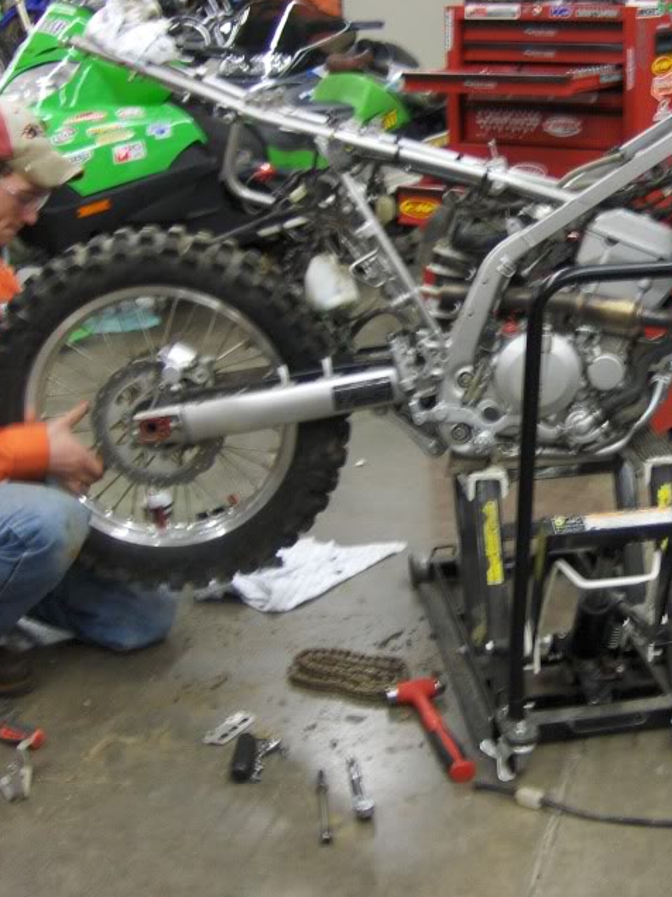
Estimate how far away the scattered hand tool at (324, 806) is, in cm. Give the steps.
Edges: (320, 768), (326, 845)
Physical size across the view ≈ 12.0 cm
Size in pixels = √((326 - 320)² + (845 - 768)²) = 77 px
Focal length ≈ 1460 px
Distance from the camera = focal length × physical size / size in pixels = 1460 × 12.0 / 77 = 227.5 cm
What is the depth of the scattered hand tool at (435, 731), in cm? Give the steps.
Edges: (398, 682), (475, 777)
Physical size across the view ≈ 20.8 cm
Size in pixels = √((475 - 398)² + (777 - 682)²) = 122 px
Distance from the camera = focal length × physical size / size in pixels = 1460 × 20.8 / 122 = 248.9 cm
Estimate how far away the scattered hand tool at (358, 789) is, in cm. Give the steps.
Edges: (345, 758), (368, 822)
Physical size across the view ≈ 10.7 cm
Size in pixels = √((368 - 345)² + (822 - 758)²) = 68 px
Distance from the camera = focal length × physical size / size in pixels = 1460 × 10.7 / 68 = 229.7 cm
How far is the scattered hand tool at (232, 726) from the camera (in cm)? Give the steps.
Edges: (206, 745), (252, 714)
Physical size across the view ≈ 9.4 cm
Size in pixels = √((252 - 206)² + (745 - 714)²) = 55 px
Distance from the camera = focal length × physical size / size in pixels = 1460 × 9.4 / 55 = 249.5 cm
